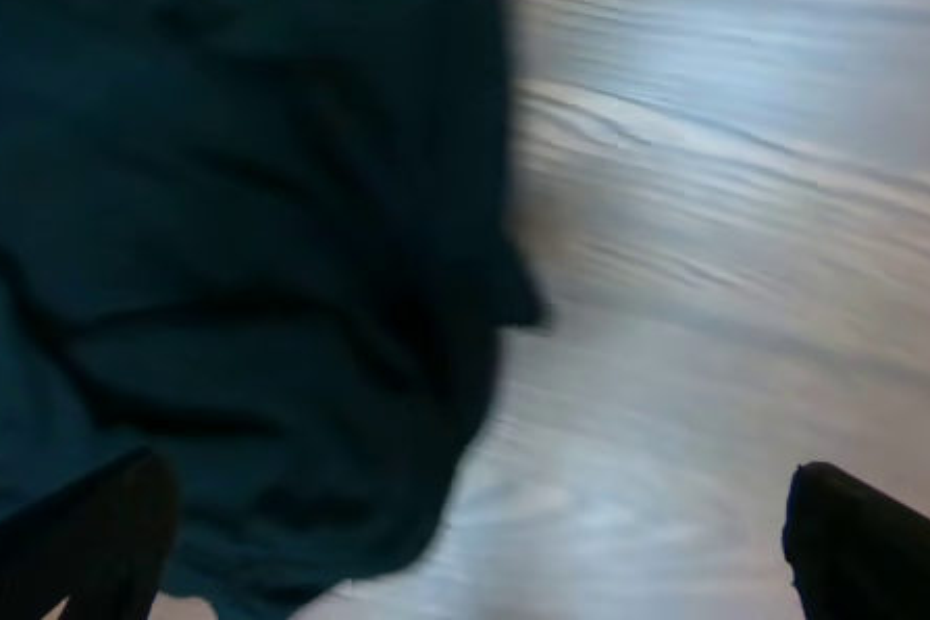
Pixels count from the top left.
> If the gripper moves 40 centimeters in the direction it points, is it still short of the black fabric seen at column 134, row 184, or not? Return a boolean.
False
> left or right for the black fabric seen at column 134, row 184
left
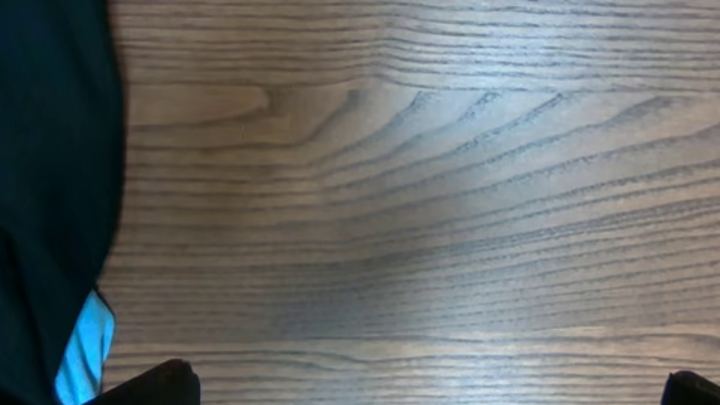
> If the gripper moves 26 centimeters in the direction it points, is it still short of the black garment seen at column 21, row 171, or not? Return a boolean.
False
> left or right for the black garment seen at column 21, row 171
left
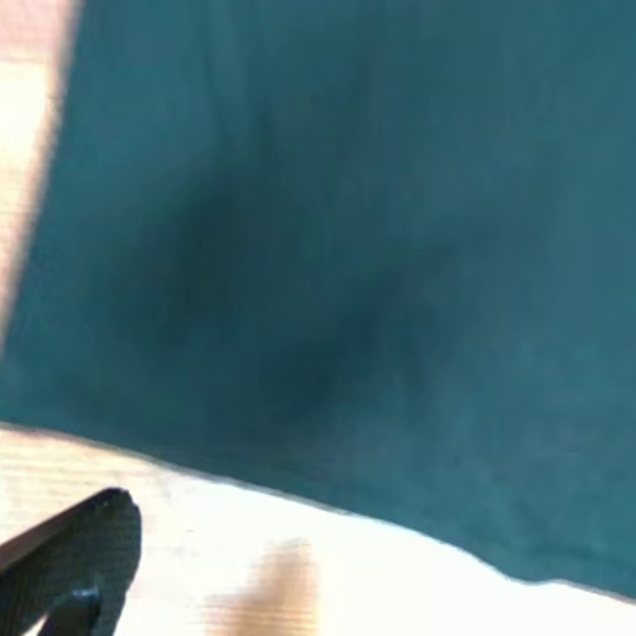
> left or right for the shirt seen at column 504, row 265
right
